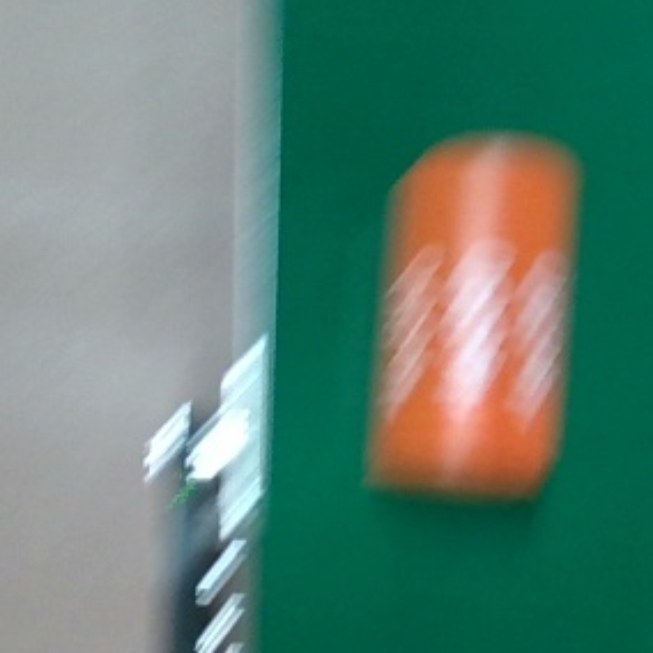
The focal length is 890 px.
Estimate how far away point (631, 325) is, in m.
0.25
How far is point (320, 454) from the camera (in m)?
0.24
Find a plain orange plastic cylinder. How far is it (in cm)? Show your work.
Pixel: (479, 254)
Edge pixels: (383, 307), (568, 322)
Apparent size = √((568 - 383)² + (322 - 307)²) = 186 px
True size ≈ 5.3 cm
Depth = focal length × true size / apparent size = 890 × 5.3 / 186 = 25.4 cm
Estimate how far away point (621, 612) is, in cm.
24.5
